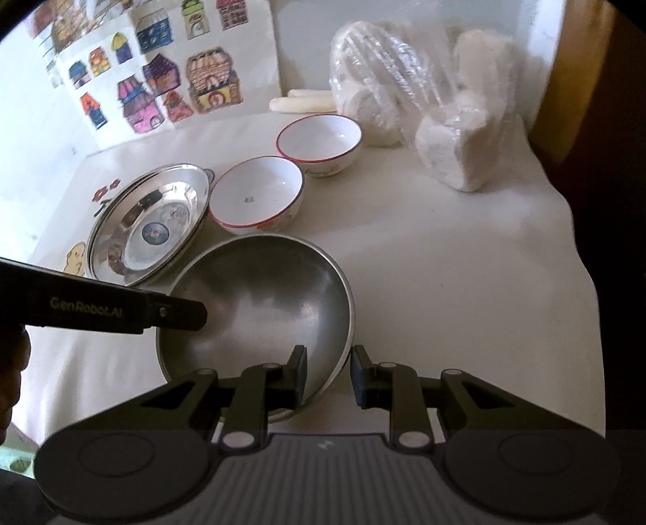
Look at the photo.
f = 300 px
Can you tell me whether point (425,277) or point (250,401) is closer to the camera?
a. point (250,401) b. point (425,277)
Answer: a. point (250,401)
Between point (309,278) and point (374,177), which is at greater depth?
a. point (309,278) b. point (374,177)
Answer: b. point (374,177)
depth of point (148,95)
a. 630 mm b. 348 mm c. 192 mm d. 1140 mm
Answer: b. 348 mm
